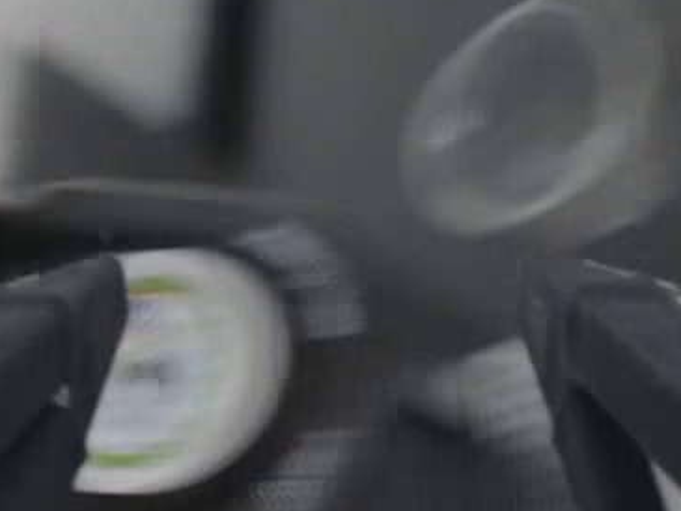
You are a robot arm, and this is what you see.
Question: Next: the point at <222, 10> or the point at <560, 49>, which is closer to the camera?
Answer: The point at <560, 49>.

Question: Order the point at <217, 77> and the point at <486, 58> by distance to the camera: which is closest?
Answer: The point at <486, 58>.

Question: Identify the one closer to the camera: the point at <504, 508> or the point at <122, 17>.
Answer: The point at <504, 508>.

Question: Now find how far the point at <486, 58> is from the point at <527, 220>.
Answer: 3.0 in.

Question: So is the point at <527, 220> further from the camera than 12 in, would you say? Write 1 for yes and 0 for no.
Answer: 1

